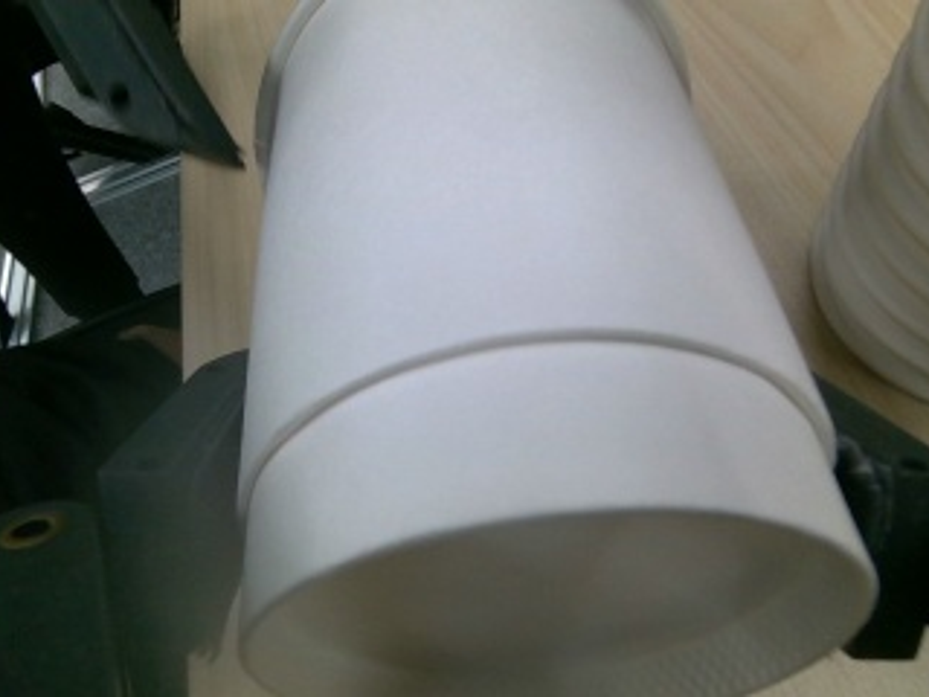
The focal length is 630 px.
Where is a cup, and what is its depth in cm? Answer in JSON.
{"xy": [521, 291], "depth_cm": 5.8}
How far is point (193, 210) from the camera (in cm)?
25.8
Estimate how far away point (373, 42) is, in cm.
7.9
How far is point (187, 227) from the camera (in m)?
0.25
